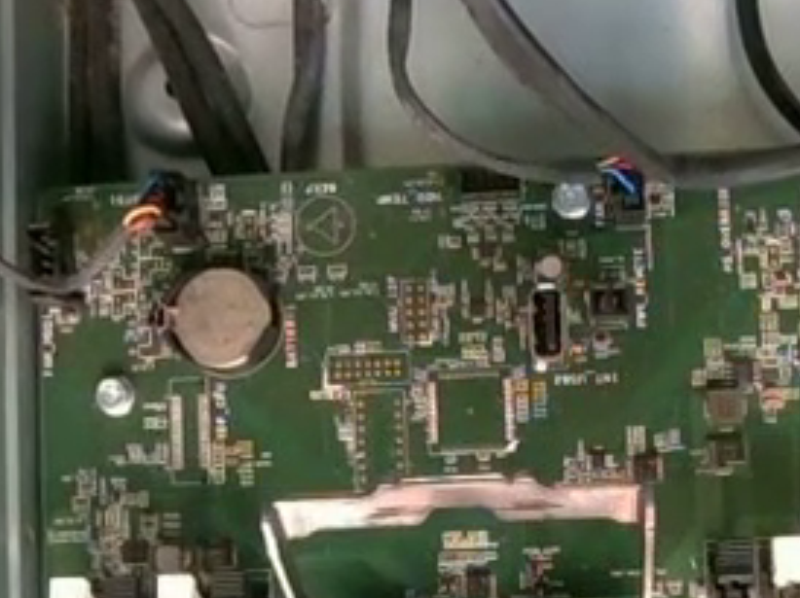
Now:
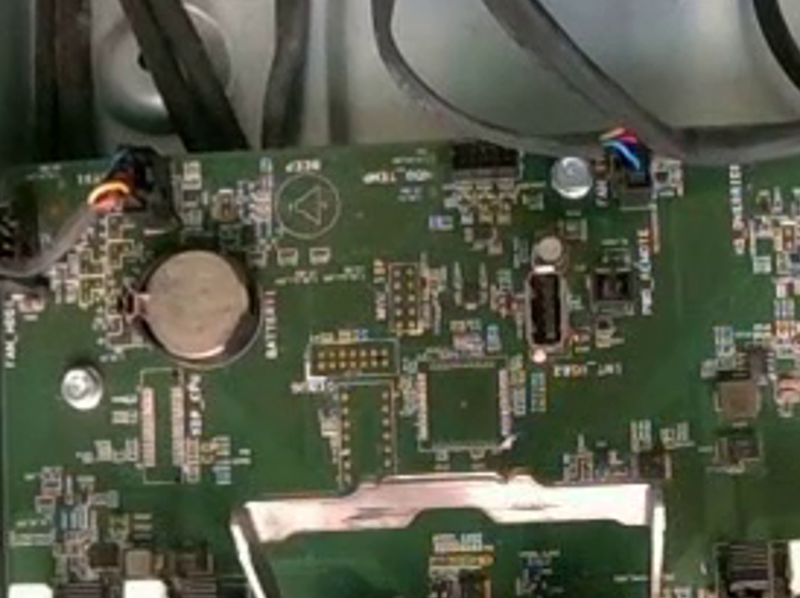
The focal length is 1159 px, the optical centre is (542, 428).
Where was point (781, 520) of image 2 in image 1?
[765, 519]
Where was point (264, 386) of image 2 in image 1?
[284, 394]
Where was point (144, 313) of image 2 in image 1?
[173, 326]
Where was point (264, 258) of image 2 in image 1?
[285, 274]
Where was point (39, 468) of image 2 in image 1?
[75, 470]
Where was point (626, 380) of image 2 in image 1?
[621, 388]
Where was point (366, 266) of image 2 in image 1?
[380, 283]
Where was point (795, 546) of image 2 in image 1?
[778, 543]
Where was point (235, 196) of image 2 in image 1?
[257, 217]
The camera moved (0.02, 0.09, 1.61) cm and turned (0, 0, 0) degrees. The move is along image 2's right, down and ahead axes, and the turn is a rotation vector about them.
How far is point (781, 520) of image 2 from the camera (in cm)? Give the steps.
Same point in image 1: (765, 519)
Lens distortion: small
Without the rotation = (765, 519) rotated by (0, 0, 0) degrees = (765, 519)
Shift in x = 765 − 781 = -16 px
Pixels from centre = 765 − 542 = 223 px
Depth = (focal length × move right − pixels from centre × move ahead) / shift = (1159 × 0.02 − 223 × 1.61) / (-16) = (23.18 − 359.03) / (-16) = -335.85 / (-16) = 21.0 cm
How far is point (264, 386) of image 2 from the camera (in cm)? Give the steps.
Same point in image 1: (284, 394)
Lens distortion: small
Without the rotation = (284, 394) rotated by (0, 0, 0) degrees = (284, 394)
Shift in x = 284 − 264 = 20 px
Pixels from centre = 284 − 542 = -258 px
Depth = (focal length × move right − pixels from centre × move ahead) / shift = (1159 × 0.02 − (-258) × 1.61) / 20 = (23.18 − (-415.38)) / 20 = 438.56 / 20 = 21.9 cm
